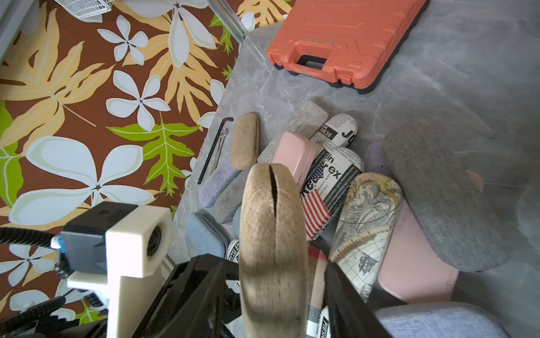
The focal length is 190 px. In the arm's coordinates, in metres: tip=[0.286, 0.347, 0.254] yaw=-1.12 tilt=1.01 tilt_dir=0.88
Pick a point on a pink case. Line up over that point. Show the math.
Pink case: pixel (297, 151)
Going straight down, the gripper lands at: (351, 265)
Gap right in the picture ≈ -0.051 m
Gap up in the picture ≈ 0.150 m
Picture right, in the arm's axes = (cos(yaw), sin(yaw)) = (cos(-1.12), sin(-1.12)) = (0.436, -0.900)
Picture up, in the arm's axes = (-sin(yaw), cos(yaw)) = (0.900, 0.436)
Move = gap right · picture right + gap up · picture up = -0.051 · (0.436, -0.900) + 0.150 · (0.900, 0.436) = (0.113, 0.111) m
Target = tip + move = (0.286, 0.347) + (0.113, 0.111) = (0.399, 0.458) m
Distance to move = √(0.113² + 0.111²) = 0.158 m
Lined up to begin with (within 0.02 m)? 0.158 ≥ 0.02, so no
